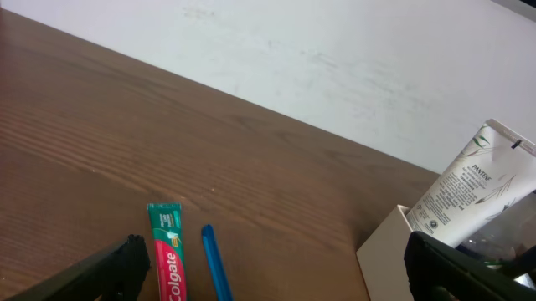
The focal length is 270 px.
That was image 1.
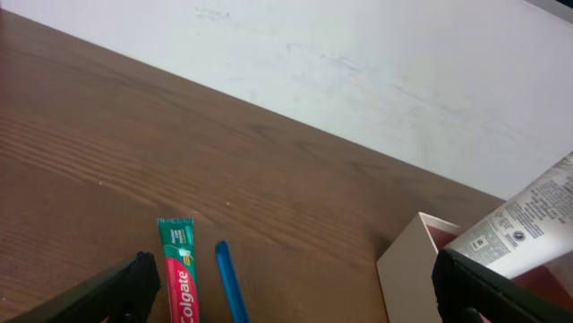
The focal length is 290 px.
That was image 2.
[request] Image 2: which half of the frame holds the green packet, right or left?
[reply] left
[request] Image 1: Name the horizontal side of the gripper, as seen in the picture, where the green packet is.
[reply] left
